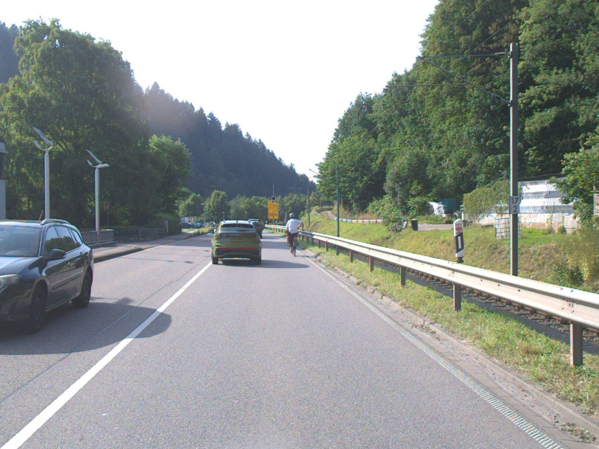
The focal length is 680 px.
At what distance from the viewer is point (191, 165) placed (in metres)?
72.8

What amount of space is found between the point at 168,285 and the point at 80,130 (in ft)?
120

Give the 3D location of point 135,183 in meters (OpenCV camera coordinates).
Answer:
(-11.98, -2.82, 49.57)

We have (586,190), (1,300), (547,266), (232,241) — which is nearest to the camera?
(1,300)

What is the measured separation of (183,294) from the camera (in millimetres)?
13936

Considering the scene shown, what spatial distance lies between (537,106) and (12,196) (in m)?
52.0

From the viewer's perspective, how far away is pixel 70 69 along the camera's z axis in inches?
1885

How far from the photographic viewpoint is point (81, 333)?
919 cm

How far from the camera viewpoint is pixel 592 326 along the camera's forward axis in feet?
21.4

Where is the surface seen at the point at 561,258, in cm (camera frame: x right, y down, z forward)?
(893, 111, 2360)

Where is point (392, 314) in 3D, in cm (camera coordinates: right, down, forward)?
(154, 143, 1147)

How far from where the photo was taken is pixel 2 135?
46661 mm

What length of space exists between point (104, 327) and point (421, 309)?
5047 millimetres

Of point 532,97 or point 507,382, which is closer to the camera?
point 507,382

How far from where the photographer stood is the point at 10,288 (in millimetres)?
9200

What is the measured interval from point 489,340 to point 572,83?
67529 millimetres

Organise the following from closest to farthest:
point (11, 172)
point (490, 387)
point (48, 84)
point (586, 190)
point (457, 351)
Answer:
point (490, 387) < point (457, 351) < point (586, 190) < point (11, 172) < point (48, 84)

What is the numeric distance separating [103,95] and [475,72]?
4545 centimetres

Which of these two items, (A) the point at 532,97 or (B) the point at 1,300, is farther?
(A) the point at 532,97

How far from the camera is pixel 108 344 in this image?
834cm

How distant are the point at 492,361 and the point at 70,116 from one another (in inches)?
1774

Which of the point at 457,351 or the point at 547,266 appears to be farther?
the point at 547,266

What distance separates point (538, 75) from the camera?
67.2 metres
